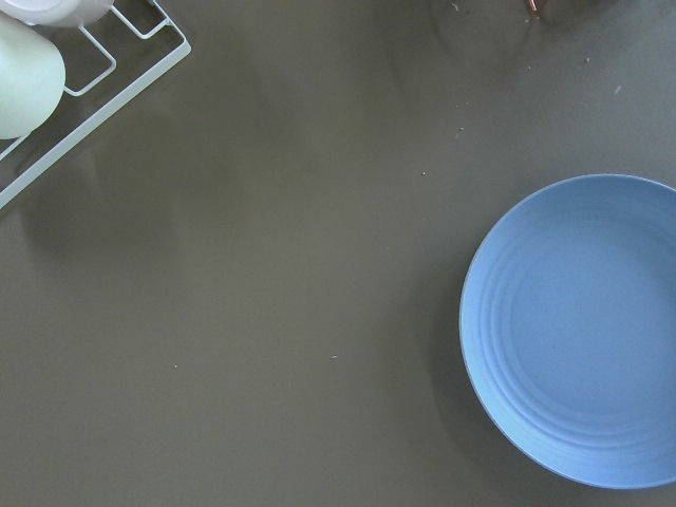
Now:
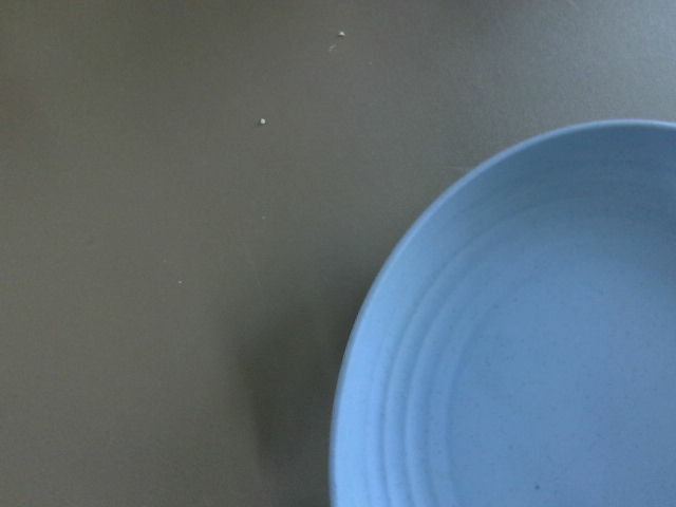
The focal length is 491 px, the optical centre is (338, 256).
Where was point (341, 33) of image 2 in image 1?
[461, 128]
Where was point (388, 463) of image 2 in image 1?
[482, 329]
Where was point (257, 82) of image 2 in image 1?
[420, 155]
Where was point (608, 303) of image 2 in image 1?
[596, 263]
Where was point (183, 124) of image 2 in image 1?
[386, 175]
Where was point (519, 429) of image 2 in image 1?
[546, 320]
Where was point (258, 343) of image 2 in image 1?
[421, 277]
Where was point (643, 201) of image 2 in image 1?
[616, 212]
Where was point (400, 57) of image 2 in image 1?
[491, 139]
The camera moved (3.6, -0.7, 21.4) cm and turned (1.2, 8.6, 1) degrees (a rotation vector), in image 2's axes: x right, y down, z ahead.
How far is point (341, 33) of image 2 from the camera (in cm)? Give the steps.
Match in image 1: (461, 128)
Lens distortion: small
Corrected for the turn = (461, 128) rotated by (-1.2, -8.6, -1) degrees = (382, 141)
Parallax in y = 141 − 33 = 108 px
Pixels from centre = 141 − 256 = -115 px
Depth = (focal length × move down − pixels from centre × move ahead) ÷ parallax = (491 × (-0.7) − (-115) × 21.4) ÷ 108 = (-343.7 − (-2461)) ÷ 108 = 2117.3 ÷ 108 = 19.6 cm
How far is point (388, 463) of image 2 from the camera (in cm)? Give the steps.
Match in image 1: (482, 329)
Lens distortion: small
Corrected for the turn = (482, 329) rotated by (-1.2, -8.6, -1) degrees = (406, 335)
Parallax in y = 335 − 463 = -128 px
Pixels from centre = 335 − 256 = 79 px
Depth = (focal length × move down − pixels from centre × move ahead) ÷ parallax = (491 × (-0.7) − 79 × 21.4) ÷ (-128) = (-343.7 − 1690.6) ÷ (-128) = -2034.3 ÷ (-128) = 15.9 cm
